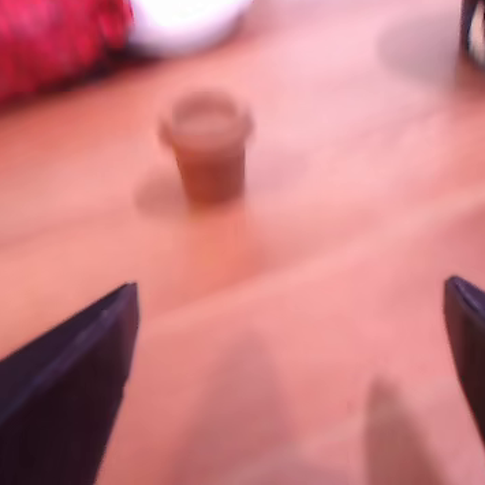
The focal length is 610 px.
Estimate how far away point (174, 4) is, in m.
0.275
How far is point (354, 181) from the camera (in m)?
0.211
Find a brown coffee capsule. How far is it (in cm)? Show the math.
Pixel: (206, 126)
Edges: (191, 94), (236, 196)
Apparent size = √((236 − 191)² + (196 − 94)²) = 111 px
Real size ≈ 3.6 cm
Distance = focal length × real size / apparent size = 610 × 3.6 / 111 = 19.8 cm
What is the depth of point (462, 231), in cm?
18.9
